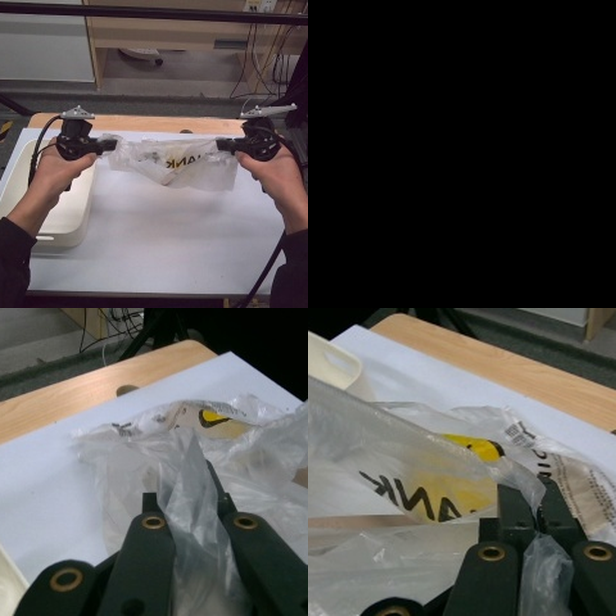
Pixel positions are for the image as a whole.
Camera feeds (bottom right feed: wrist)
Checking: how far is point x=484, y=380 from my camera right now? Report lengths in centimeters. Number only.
49
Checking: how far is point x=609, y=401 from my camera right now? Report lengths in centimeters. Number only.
44
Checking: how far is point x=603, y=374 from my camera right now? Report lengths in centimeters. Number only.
130
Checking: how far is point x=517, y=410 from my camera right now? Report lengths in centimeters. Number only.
44
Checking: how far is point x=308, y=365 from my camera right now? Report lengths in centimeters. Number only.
52
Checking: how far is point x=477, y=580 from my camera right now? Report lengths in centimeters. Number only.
6
